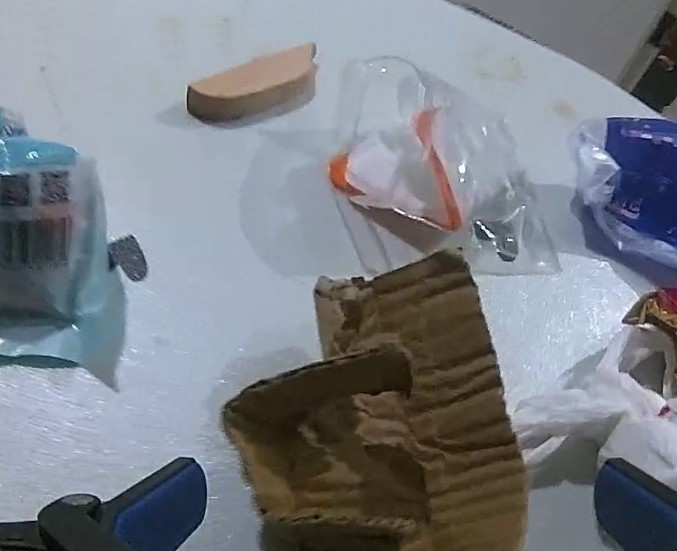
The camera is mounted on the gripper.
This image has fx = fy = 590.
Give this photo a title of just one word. Clutter
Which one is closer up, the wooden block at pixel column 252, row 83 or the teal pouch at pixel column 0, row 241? the teal pouch
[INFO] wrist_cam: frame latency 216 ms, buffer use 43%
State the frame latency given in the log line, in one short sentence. The frame latency is 216 ms.
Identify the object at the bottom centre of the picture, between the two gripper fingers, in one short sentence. It is a torn, folded piece of brown corrugated cardboard.
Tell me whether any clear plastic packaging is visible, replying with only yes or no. Yes
